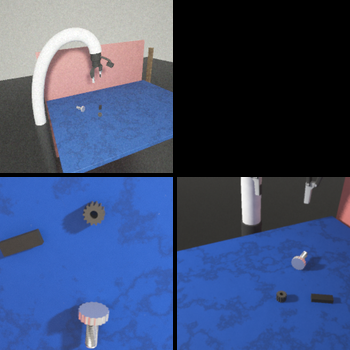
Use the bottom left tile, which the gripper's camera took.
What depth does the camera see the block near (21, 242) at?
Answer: About 423 millimetres.
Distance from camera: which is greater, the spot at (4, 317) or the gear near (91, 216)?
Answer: The spot at (4, 317).
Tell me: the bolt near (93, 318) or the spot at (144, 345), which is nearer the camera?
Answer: The bolt near (93, 318).
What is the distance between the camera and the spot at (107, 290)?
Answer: About 457 millimetres.
